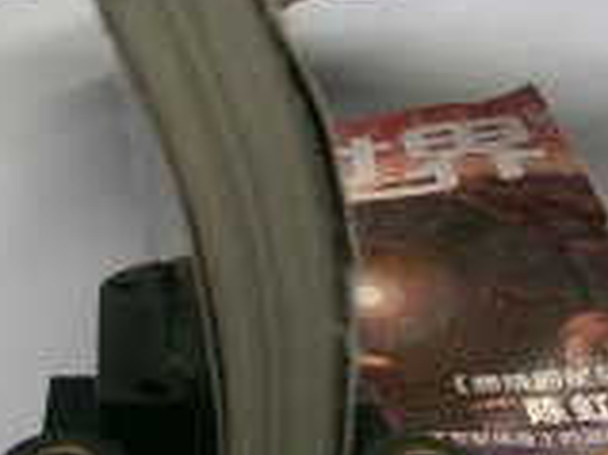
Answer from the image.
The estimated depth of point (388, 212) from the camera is 0.254 m.
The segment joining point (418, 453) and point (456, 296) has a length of 0.144 m.
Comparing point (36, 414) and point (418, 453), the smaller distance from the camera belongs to point (418, 453).
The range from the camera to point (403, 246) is 0.240 m.
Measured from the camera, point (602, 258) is 0.235 m away.
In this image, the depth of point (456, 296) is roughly 0.221 m.
